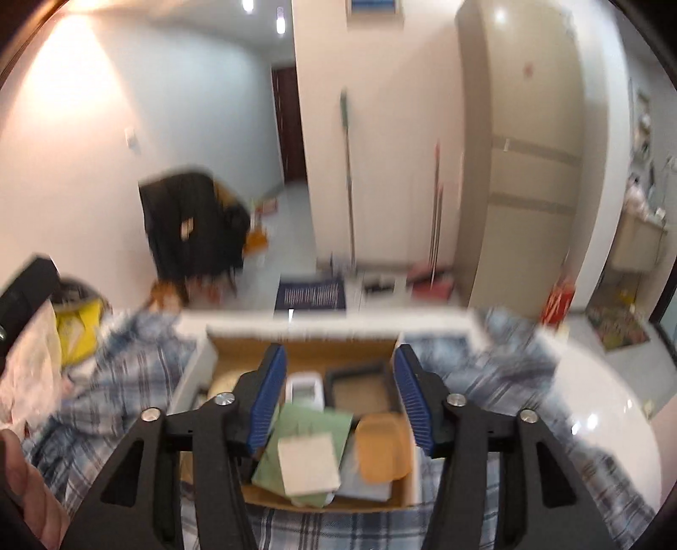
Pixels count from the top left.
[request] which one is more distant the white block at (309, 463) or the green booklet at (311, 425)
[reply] the green booklet
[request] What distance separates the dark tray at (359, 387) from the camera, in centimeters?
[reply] 26.6 cm
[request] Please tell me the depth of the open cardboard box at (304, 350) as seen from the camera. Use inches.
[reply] 11.7 in
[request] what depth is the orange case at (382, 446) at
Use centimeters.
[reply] 18.3 cm
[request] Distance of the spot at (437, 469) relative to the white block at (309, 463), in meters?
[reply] 0.122 m
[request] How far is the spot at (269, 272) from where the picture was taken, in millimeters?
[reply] 1895 mm
